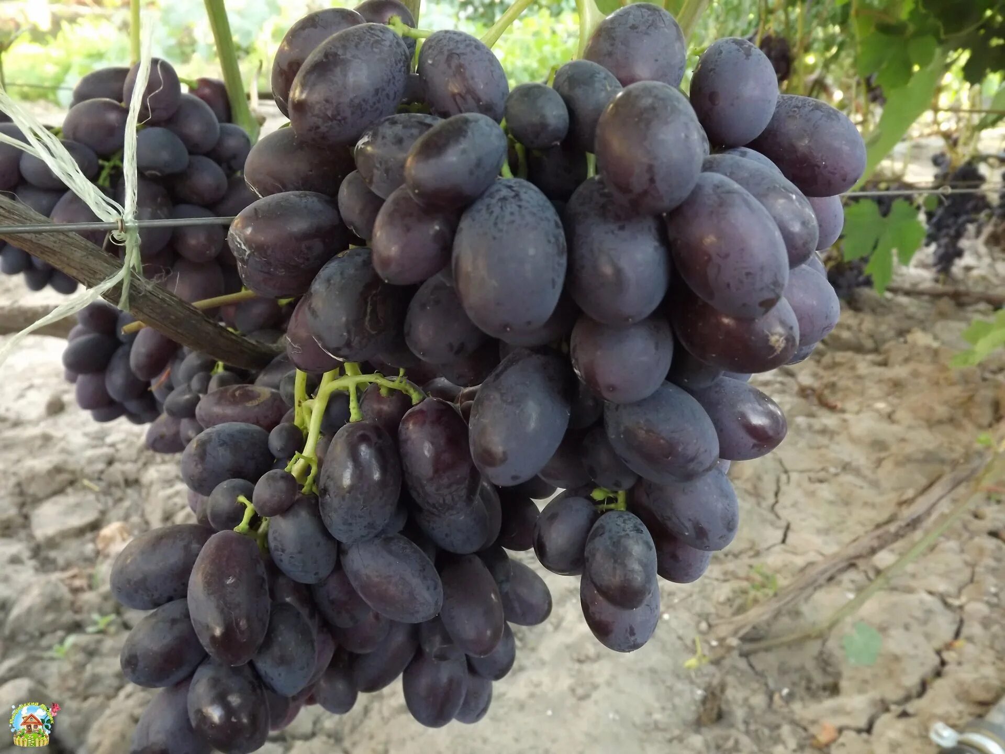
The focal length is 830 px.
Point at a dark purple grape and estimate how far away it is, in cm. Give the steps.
Position in the image: (510, 258)
Edges: (503, 335), (514, 180)
Apparent span = √((514 − 503)² + (335 − 180)²) = 155 px
Physical span ≈ 2.9 cm
Depth = focal length × physical span / apparent span = 830 × 2.9 / 155 = 15.5 cm
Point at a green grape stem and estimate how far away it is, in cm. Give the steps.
Position in the image: (321, 404)
Edges: (287, 469), (399, 373)
Apparent span = √((399 − 287)² + (469 − 373)²) = 148 px
Physical span ≈ 3.7 cm
Depth = focal length × physical span / apparent span = 830 × 3.7 / 148 = 20.8 cm
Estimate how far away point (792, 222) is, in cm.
16.7
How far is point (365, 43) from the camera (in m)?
0.168
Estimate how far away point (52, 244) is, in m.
0.197
